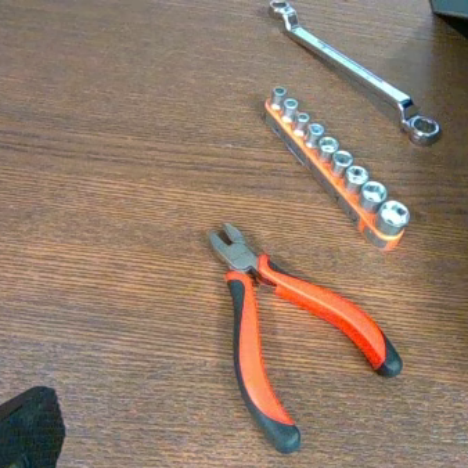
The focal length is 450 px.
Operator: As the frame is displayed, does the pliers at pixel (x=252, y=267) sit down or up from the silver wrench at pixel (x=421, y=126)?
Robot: down
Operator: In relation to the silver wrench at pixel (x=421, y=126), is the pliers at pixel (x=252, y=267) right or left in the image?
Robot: left
